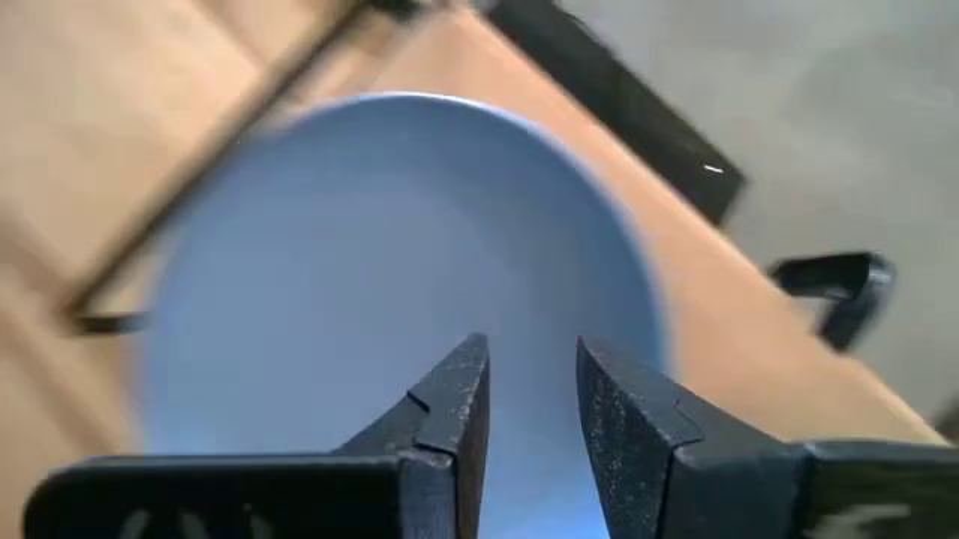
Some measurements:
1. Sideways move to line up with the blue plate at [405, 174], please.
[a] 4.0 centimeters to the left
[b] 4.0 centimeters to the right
[a]
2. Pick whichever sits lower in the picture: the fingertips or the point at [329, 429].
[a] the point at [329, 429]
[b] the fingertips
[a]
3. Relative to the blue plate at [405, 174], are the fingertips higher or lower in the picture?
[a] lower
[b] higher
[a]
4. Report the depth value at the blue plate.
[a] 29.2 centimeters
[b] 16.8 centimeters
[b]
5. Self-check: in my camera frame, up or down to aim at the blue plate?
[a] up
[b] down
[a]
